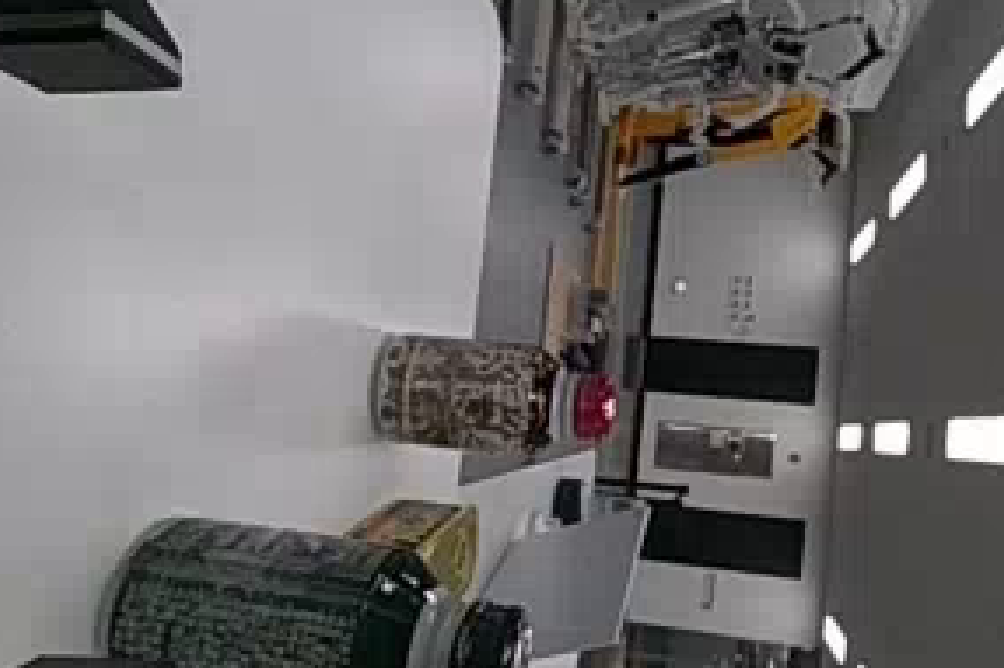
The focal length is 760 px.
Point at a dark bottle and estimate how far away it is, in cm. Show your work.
Location: (267, 627)
Edges: (109, 610), (525, 665)
Size in the image = √((525 - 109)² + (665 - 610)²) = 420 px
Real size ≈ 13.8 cm
Depth = focal length · real size / size in the image = 760 · 13.8 / 420 = 25.0 cm
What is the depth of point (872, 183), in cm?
894.3
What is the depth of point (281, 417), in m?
0.345
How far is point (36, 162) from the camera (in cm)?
21.0
